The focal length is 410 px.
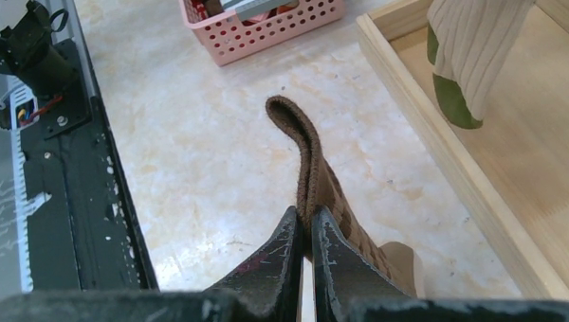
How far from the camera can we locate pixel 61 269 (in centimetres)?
47.4

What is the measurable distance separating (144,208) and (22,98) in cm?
32.1

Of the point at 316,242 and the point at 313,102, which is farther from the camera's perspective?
the point at 313,102

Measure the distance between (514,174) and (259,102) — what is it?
0.31 metres

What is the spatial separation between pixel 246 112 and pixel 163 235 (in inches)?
7.04

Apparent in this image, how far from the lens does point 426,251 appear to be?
38.1 cm

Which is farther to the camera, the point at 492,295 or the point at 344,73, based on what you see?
the point at 344,73

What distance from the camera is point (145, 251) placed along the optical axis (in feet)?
1.56

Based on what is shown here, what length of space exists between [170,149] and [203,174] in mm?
67

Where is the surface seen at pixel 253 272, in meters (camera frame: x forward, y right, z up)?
(0.088, -0.006, -0.024)

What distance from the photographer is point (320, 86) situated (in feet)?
1.70

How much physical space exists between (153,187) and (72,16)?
1.399 feet

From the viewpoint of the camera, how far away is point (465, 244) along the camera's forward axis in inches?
14.70

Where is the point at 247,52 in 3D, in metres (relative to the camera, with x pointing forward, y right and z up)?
(0.571, -0.050, 0.150)

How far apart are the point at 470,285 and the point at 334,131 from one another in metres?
0.22

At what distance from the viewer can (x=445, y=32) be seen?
0.32m

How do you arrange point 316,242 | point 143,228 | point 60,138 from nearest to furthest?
point 316,242, point 143,228, point 60,138

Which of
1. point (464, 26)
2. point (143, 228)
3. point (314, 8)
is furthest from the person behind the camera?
point (314, 8)

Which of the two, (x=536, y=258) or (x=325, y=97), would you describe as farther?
(x=325, y=97)

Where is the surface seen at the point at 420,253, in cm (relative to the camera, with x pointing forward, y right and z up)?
(38.1, 13.0, -8.8)

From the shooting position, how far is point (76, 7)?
0.76 m

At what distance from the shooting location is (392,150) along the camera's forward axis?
446 mm

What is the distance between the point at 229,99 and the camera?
54.8cm
